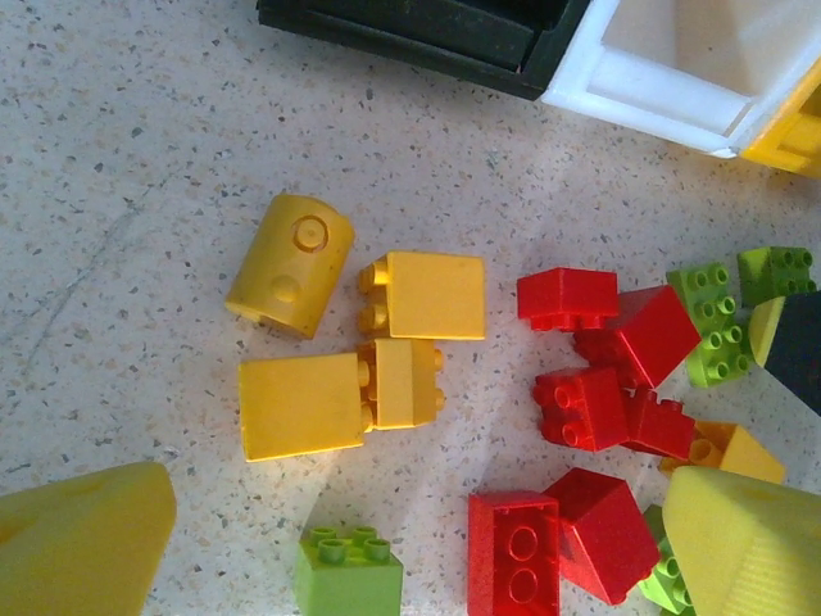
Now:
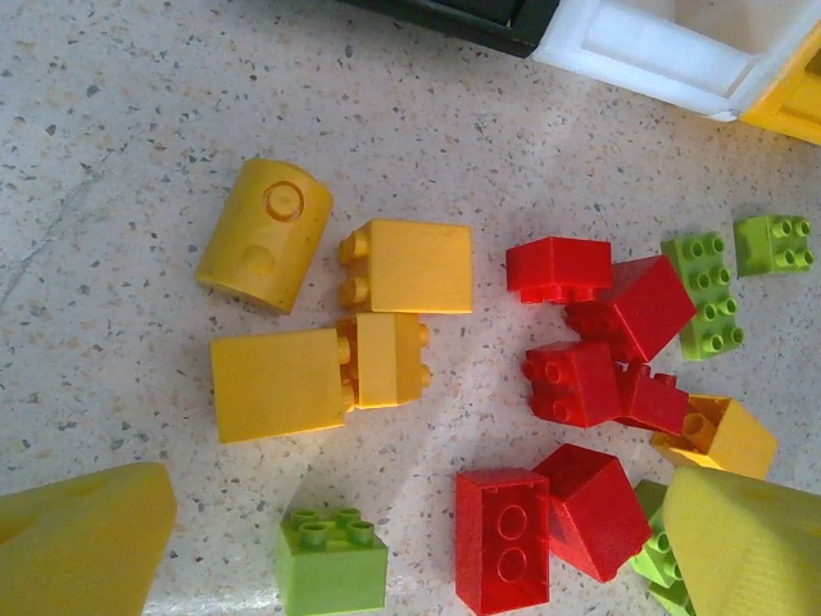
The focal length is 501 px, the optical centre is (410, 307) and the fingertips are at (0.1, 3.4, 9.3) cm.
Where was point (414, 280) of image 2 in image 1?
[430, 308]
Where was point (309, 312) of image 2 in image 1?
[330, 337]
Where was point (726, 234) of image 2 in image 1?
[730, 264]
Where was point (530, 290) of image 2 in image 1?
[540, 318]
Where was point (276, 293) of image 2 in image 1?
[301, 319]
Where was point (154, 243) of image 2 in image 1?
[188, 271]
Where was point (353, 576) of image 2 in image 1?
[370, 592]
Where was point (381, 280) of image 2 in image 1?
[399, 307]
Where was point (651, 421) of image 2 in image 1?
[658, 446]
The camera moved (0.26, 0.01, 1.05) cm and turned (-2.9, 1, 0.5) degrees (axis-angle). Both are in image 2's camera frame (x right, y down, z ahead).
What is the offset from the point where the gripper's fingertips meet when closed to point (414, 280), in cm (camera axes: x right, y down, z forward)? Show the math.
In image 1: (430, 308)
Lens distortion: small
Corrected for the turn = (430, 308) rotated by (2.9, -1, -0.5) degrees = (421, 282)
Disparity in x = 421 - 414 = 7 px, too small to triangulate
Depth ≈ 17.2 cm
Right of the camera = (x - centre x) * depth / focal length = (414 - 410) * 17.2 / 501 = 0.1 cm
Down from the camera = (y - centre y) * depth / focal length = (280 - 307) * 17.2 / 501 = -0.9 cm
Offset = (right, down, depth) - fingertips = (0.1, -0.9, 17.2) - (0.1, 3.4, 9.3) = (0.0, -4.3, 7.9) cm
Between the fingers? no
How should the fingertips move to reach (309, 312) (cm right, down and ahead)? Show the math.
In image 1: (330, 337)
Lens distortion: small
Corrected for the turn = (330, 337) rotated by (2.9, -1, -0.5) degrees = (321, 312)
Disparity in x = 321 - 309 = 12 px
Pixels from centre = 321 - 410 = -89 px
Depth = (focal length * move right - pixels from centre * move ahead) / disparity = (501 * 0.26 - (-89) * 1.05) / 12 = (130.26 - (-93.45)) / 12 = 223.71 / 12 = 18.6 cm
Right of the camera = (x - centre x) * depth / focal length = (309 - 410) * 18.6 / 501 = -3.7 cm
Down from the camera = (y - centre y) * depth / focal length = (312 - 307) * 18.6 / 501 = 0.2 cm
Offset = (right, down, depth) - fingertips = (-3.7, 0.2, 18.6) - (0.1, 3.4, 9.3) = (-3.8, -3.2, 9.3) cm
Between the fingers? no
